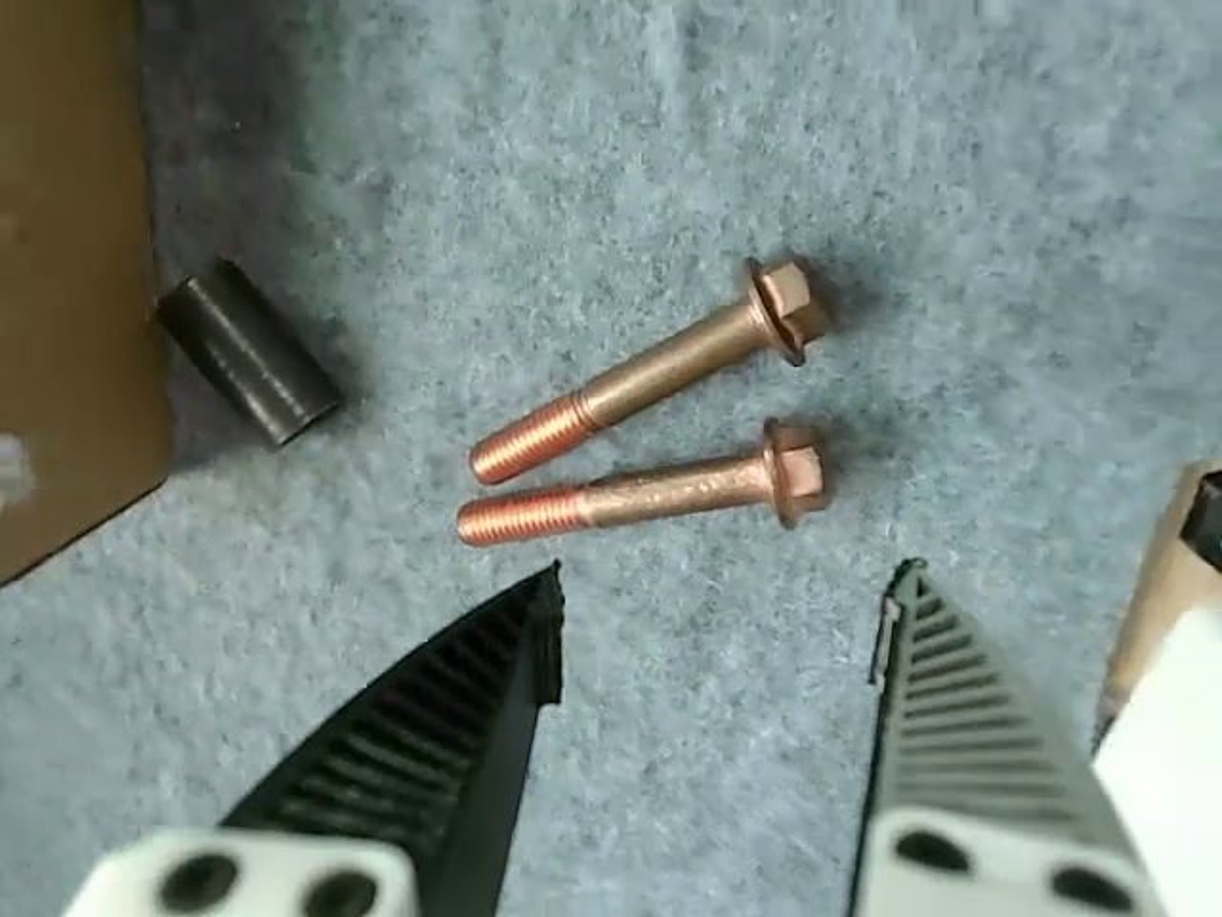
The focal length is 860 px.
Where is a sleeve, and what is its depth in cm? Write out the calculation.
Pixel: (249, 354)
Edge pixels: (187, 277), (308, 425)
Span in pixels = √((308 - 187)² + (425 - 277)²) = 191 px
True span ≈ 3.5 cm
Depth = focal length · true span / span in pixels = 860 · 3.5 / 191 = 15.8 cm
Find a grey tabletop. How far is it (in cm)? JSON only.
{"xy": [573, 136], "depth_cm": 15.3}
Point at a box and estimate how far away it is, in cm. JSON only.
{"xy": [67, 289], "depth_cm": 15.1}
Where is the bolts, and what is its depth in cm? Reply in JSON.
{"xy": [642, 379], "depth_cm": 15.6}
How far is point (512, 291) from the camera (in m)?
0.17
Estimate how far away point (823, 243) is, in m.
0.15
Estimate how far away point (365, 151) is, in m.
0.16
